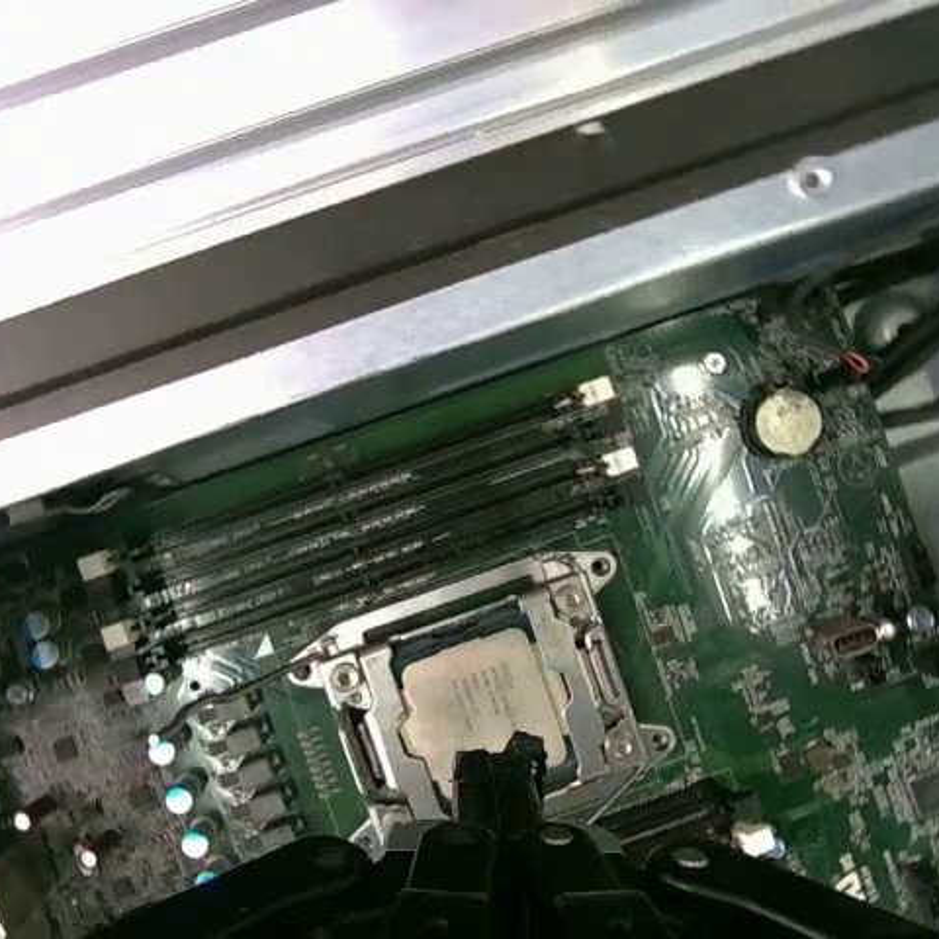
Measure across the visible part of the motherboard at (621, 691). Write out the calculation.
Physical size ≈ 28.5 cm
Opposite edges: (36, 868), (937, 596)
Size in pixels = √((937 - 36)² + (868 - 596)²) = 941 px
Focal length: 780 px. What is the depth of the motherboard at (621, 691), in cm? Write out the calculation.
Distance from the camera = focal length × physical size / size in pixels = 780 × 28.5 / 941 = 23.6 cm
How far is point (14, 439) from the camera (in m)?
0.08
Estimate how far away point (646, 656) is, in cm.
23.5
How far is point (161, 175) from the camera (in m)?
0.25
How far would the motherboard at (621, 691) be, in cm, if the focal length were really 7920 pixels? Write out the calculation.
Distance from the camera = focal length × physical size / size in pixels = 7920 × 28.5 / 941 = 239.9 cm
